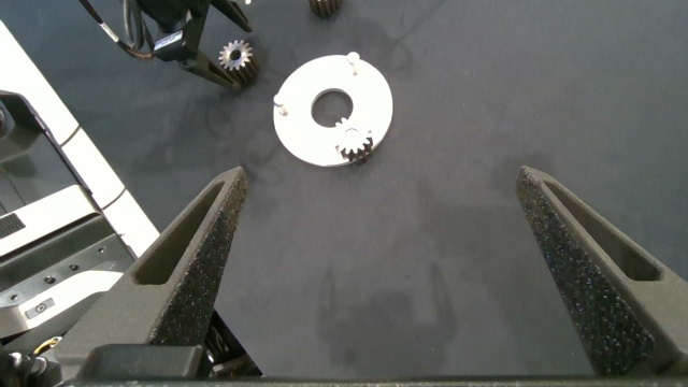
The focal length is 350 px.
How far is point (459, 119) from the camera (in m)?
0.38
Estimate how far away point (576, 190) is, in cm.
34.4
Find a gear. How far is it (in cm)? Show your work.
Position in the image: (238, 60)
Opposite edges: (227, 44), (253, 78)
Apparent size = sqrt((253 - 227)^2 + (78 - 44)^2) = 43 px
Real size ≈ 4.8 cm
Depth = focal length * real size / apparent size = 350 * 4.8 / 43 = 39.1 cm
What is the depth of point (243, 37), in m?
0.45
